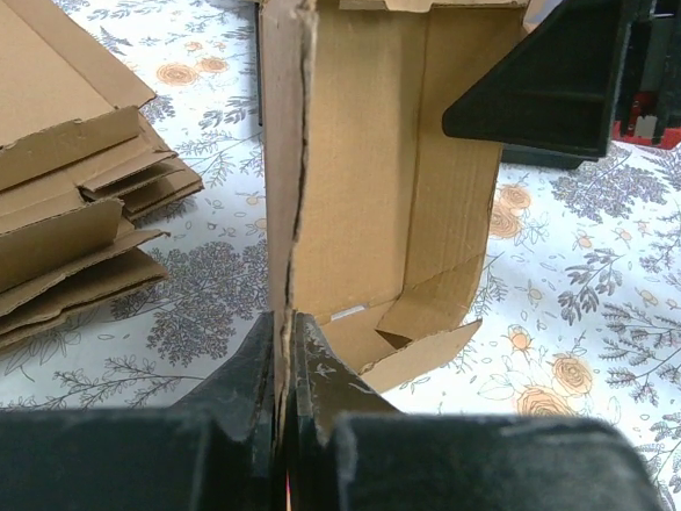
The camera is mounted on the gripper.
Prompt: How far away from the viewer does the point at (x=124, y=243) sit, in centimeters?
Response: I'd say 26.9 centimeters.

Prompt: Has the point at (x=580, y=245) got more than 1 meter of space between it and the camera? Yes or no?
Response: No

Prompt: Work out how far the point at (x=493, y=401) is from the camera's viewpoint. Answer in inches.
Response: Approximately 12.2 inches.

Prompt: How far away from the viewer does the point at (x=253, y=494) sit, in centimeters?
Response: 5.0 centimeters from the camera.

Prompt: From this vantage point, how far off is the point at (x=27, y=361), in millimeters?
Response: 252 millimeters from the camera.

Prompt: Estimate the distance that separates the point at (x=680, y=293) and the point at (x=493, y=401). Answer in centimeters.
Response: approx 21.6 centimeters

